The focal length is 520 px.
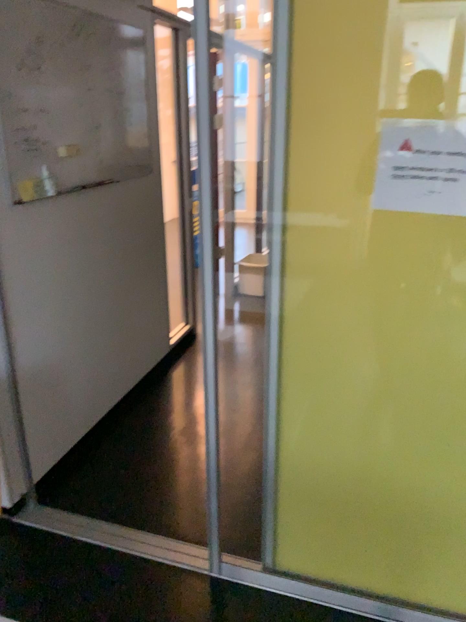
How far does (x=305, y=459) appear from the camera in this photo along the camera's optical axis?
1723 mm

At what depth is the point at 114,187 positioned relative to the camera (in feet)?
8.85

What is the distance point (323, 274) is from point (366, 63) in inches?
22.1

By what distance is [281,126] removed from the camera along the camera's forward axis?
4.59ft

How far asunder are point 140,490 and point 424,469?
51.3 inches

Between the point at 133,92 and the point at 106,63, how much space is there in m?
0.29

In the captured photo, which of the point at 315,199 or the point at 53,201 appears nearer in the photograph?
the point at 315,199

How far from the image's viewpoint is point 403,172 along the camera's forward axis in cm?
133

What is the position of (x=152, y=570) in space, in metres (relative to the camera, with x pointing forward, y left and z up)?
(1.94, 0.30, -1.00)

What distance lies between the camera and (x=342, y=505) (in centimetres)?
174

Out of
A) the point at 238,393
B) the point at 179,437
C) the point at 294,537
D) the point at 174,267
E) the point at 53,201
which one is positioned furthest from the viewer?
the point at 174,267

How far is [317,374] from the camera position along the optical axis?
1.61 meters

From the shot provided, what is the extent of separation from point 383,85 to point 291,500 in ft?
4.37

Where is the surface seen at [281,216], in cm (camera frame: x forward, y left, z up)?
(148, -14, 25)

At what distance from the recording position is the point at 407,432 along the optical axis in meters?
1.58

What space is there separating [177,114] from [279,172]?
86.1 inches

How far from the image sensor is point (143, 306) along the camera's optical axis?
319cm

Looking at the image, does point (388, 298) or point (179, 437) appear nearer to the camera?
point (388, 298)

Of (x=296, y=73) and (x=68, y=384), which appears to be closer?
(x=296, y=73)

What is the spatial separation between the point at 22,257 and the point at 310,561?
1586 millimetres

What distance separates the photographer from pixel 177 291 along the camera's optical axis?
145 inches

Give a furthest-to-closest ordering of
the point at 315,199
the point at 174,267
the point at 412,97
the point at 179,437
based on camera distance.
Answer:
the point at 174,267 > the point at 179,437 > the point at 315,199 > the point at 412,97

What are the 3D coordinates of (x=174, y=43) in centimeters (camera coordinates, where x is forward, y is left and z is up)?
(311, 34, 156)
